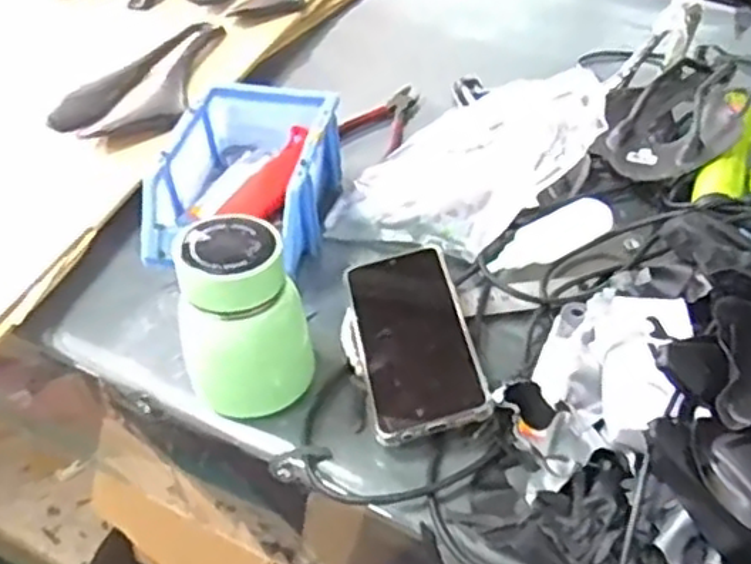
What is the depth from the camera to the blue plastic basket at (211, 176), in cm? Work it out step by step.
Edge pixels: (144, 182), (342, 180)
Real span across the view ≈ 16.0 cm
Apparent span = √((342 − 144)² + (182 − 180)²) = 198 px
Focal length ≈ 810 px
Depth = focal length × real span / apparent span = 810 × 16.0 / 198 = 65.5 cm
